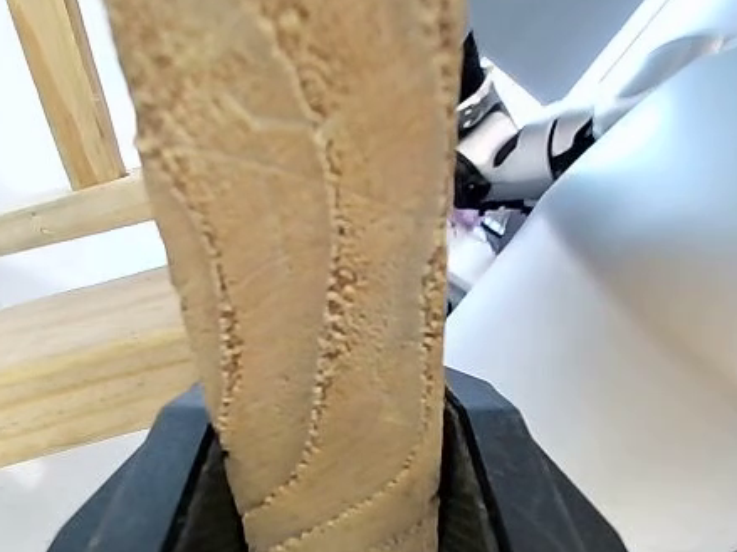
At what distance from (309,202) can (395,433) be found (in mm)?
32

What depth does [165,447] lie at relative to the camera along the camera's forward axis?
6.4cm

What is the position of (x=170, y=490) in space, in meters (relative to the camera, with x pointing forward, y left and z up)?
(0.057, 0.024, -0.025)

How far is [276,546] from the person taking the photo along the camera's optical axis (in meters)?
0.072

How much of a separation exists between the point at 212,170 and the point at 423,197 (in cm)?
2.4

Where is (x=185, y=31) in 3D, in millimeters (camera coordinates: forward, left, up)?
(58, 20, 26)

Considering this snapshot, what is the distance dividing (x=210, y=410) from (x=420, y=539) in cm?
3.8

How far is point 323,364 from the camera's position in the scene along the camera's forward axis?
62 mm

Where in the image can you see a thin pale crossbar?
(17,225)

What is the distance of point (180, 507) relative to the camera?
0.184ft

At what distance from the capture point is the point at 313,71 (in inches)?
2.29

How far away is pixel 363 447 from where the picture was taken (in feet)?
0.219

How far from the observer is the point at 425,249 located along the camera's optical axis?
6.2 cm

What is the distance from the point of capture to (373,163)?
5.9 cm

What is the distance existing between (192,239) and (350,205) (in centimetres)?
1.8
